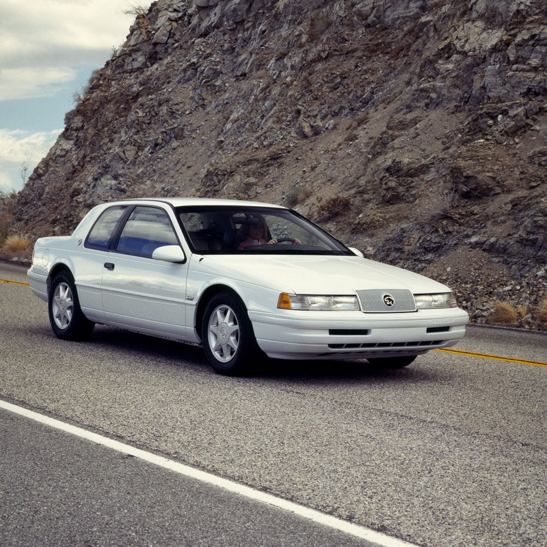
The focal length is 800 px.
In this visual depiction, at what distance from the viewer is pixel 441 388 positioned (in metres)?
7.07

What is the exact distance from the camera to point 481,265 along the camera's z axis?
1609 cm

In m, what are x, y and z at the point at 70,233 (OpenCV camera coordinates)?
(-8.44, -1.67, 33.28)

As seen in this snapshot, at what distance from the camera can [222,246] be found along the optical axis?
786cm

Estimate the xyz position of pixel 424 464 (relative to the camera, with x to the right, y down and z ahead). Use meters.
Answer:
(0.88, 1.11, 4.67)

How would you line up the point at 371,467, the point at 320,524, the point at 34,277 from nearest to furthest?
the point at 320,524 < the point at 371,467 < the point at 34,277

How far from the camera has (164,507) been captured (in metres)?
3.87

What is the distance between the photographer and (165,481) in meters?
4.27

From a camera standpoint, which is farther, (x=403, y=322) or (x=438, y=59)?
(x=438, y=59)

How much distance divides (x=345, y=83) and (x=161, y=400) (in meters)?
23.0

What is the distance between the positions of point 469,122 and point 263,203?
13.0 metres

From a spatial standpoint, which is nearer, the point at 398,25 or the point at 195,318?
the point at 195,318

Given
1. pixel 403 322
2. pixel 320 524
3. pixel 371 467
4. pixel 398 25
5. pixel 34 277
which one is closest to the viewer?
pixel 320 524

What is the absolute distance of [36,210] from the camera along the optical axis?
37875 mm

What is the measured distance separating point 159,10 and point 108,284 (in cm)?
3358

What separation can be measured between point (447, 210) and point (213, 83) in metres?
18.5

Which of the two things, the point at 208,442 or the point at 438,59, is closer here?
the point at 208,442

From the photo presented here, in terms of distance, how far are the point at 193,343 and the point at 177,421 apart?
7.10ft

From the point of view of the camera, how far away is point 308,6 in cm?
3238

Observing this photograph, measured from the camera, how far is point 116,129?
1444 inches

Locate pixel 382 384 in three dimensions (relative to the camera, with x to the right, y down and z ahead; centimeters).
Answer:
(97, 99, 715)

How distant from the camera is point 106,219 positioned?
9148mm

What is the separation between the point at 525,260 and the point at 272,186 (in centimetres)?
1179
